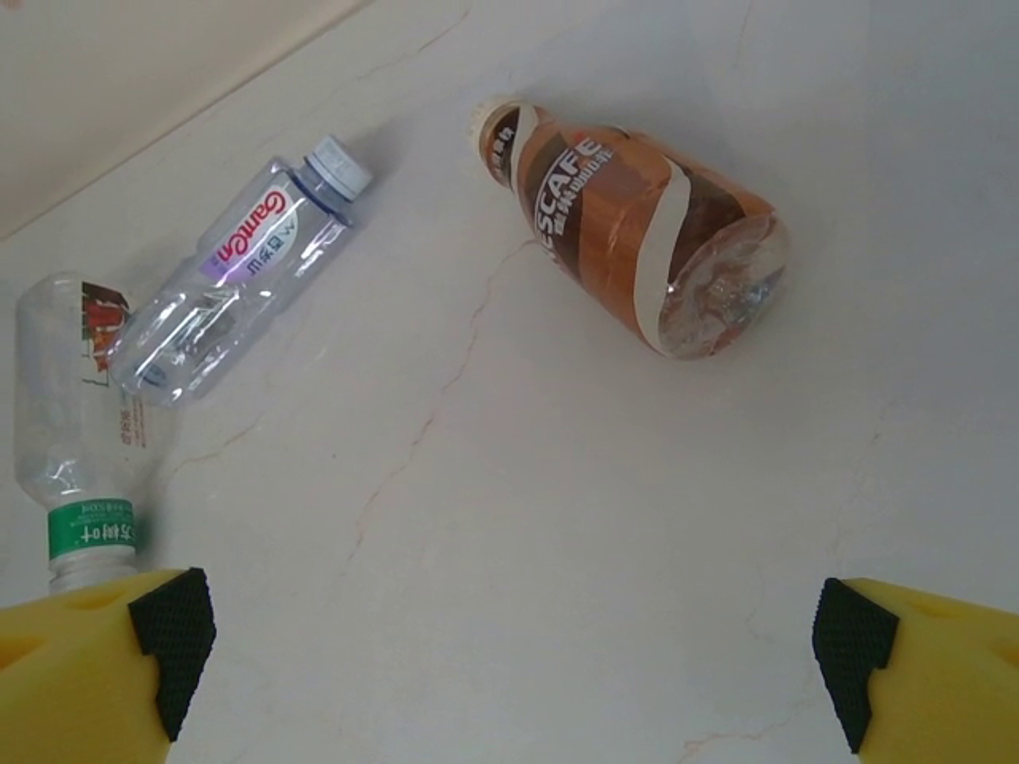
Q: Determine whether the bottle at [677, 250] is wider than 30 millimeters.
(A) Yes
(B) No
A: (A) Yes
